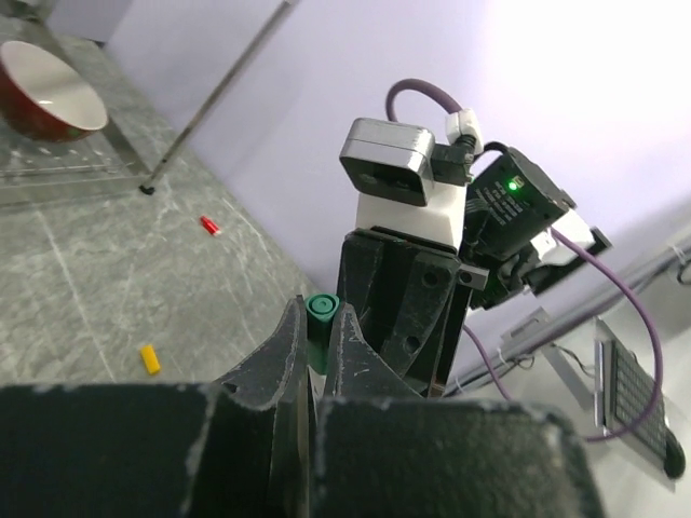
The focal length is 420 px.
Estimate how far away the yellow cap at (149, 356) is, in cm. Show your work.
Actual span ≈ 3.4 cm
Opposite edges: (145, 345), (155, 374)
Span in pixels = √((155 - 145)² + (374 - 345)²) = 31 px
Depth = focal length × actual span / span in pixels = 420 × 3.4 / 31 = 46.1 cm
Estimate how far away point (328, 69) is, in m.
0.781
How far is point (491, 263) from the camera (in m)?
0.318
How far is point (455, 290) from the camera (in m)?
0.223
